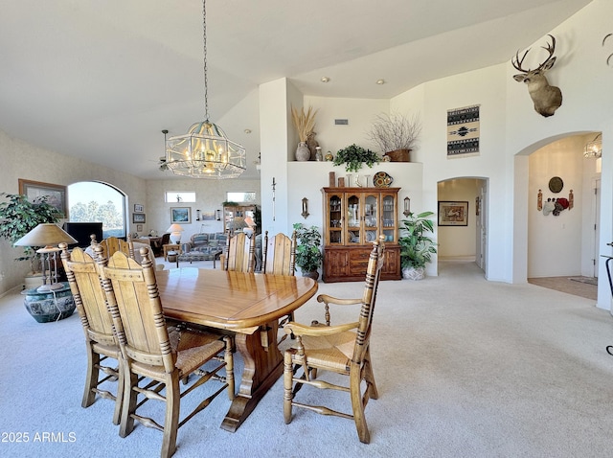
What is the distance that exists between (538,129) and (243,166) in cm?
470

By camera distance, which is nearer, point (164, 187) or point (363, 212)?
point (363, 212)

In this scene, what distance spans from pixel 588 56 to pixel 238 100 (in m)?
5.54

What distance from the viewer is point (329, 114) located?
5.98m

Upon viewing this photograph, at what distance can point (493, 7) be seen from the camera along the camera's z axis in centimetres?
344

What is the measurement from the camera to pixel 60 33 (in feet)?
9.94

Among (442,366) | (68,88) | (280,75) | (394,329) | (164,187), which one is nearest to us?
(442,366)

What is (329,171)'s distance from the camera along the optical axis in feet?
17.4

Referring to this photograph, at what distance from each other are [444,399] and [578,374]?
123cm

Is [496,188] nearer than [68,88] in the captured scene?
No

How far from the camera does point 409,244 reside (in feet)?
17.4

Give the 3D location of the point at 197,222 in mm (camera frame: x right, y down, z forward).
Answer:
(-4032, -231, 10102)

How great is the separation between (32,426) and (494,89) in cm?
718

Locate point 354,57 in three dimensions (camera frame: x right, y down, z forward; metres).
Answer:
(0.78, -2.78, 4.41)

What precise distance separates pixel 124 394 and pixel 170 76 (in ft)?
14.0

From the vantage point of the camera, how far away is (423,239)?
5344mm

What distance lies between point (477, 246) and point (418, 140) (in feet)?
11.0

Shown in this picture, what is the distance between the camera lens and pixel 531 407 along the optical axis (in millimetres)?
1799

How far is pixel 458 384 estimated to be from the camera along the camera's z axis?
2.04 meters

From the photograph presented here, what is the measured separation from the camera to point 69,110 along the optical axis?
14.4 ft

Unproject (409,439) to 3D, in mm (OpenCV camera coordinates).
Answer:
(591, 1206, 1562)

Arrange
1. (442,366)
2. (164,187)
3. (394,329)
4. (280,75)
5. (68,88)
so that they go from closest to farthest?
(442,366) < (394,329) < (68,88) < (280,75) < (164,187)

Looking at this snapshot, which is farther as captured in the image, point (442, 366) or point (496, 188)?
point (496, 188)
